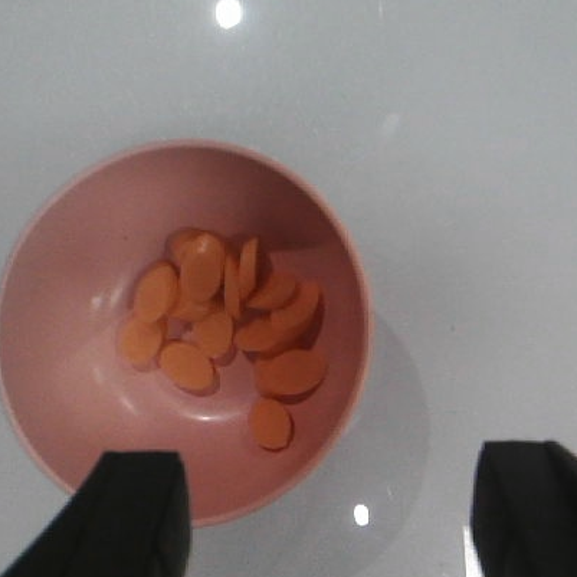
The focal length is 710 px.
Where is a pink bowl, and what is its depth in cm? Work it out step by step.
Position in the image: (76, 400)
Opposite edges: (3, 278), (364, 375)
Span in the image = √((364 − 3)² + (375 − 278)²) = 374 px
Physical span ≈ 13.9 cm
Depth = focal length × physical span ÷ span in the image = 710 × 13.9 ÷ 374 = 26.4 cm
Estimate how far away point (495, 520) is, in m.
0.10
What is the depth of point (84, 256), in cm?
28.6
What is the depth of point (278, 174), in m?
0.25
